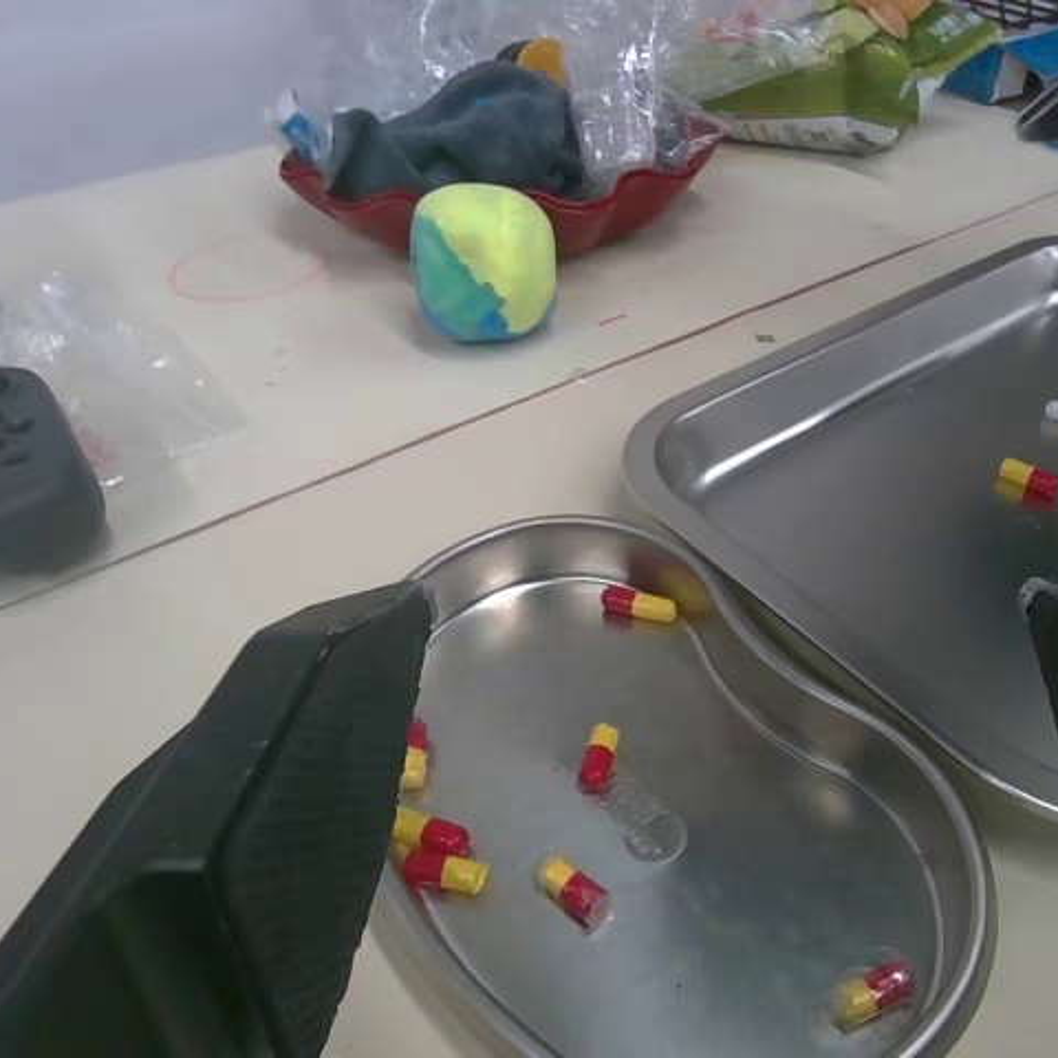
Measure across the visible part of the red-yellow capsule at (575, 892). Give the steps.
Actual size ≈ 1.8 cm
Opposite edges: (542, 864), (604, 917)
Size in the image = √((604 − 542)² + (917 − 864)²) = 82 px
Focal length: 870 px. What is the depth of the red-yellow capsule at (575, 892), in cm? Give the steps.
Depth = focal length × actual size ÷ size in the image = 870 × 1.8 ÷ 82 = 19.1 cm
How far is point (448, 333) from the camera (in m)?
0.381
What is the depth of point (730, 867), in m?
0.201
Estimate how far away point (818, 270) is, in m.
0.445
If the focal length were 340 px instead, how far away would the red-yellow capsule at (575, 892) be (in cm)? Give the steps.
Depth = focal length × actual size ÷ size in the image = 340 × 1.8 ÷ 82 = 7.5 cm
